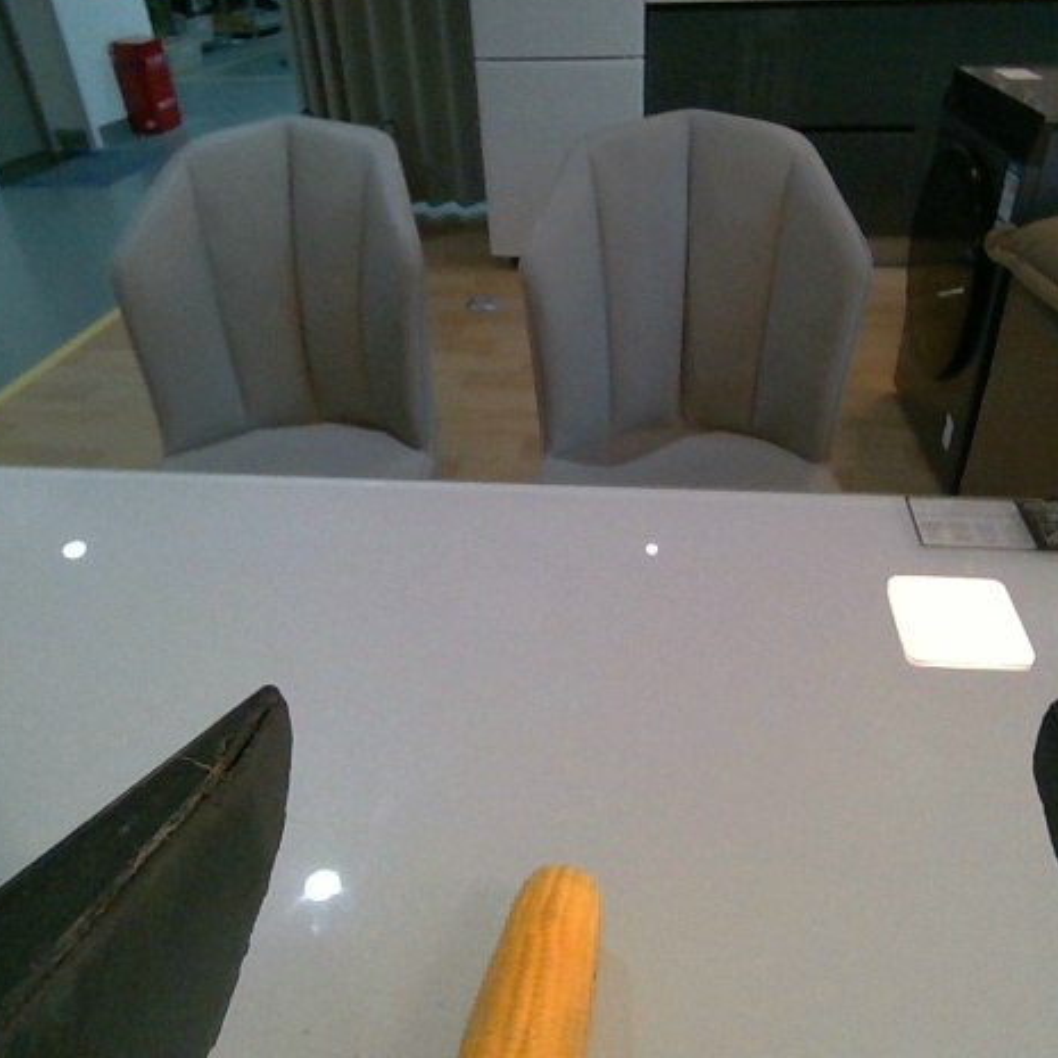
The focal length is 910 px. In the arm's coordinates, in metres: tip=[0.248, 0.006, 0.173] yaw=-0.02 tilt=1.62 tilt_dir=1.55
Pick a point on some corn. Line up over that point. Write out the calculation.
Corn: pixel (533, 963)
Where the gripper would land: below the picture
Gap right in the picture ≈ -0.040 m
Gap up in the picture ≈ 0.171 m
Picture right, in the arm's axes = (cos(yaw), sin(yaw)) = (cos(-0.02), sin(-0.02)) = (1.000, -0.020)
Picture up, in the arm's axes = (-sin(yaw), cos(yaw)) = (0.020, 1.000)
Move = gap right · picture right + gap up · picture up = -0.040 · (1.000, -0.020) + 0.171 · (0.020, 1.000) = (-0.037, 0.172) m
New position = tip + move = (0.248, 0.006) + (-0.037, 0.172) = (0.211, 0.178) m
Length of the move = √((-0.037)² + 0.172²) = 0.176 m
Already lined up (within 0.02 m)? 0.176 ≥ 0.02, so no
